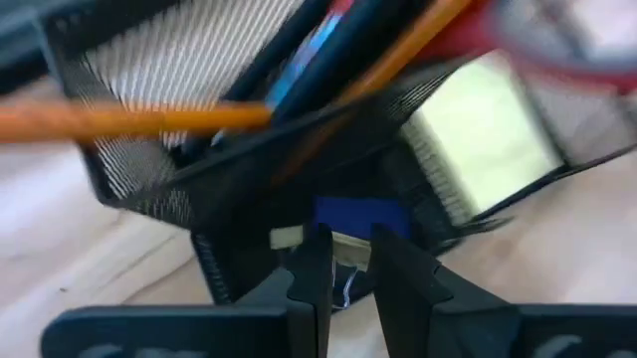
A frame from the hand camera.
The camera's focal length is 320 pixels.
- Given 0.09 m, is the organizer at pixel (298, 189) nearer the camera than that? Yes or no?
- no
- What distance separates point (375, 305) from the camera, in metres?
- 0.164 m
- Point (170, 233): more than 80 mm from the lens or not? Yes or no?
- yes
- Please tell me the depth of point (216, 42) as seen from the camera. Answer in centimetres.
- 19.8 cm
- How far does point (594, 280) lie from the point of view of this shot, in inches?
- 7.1 in
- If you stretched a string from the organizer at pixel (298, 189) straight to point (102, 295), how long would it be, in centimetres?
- 10.8 cm
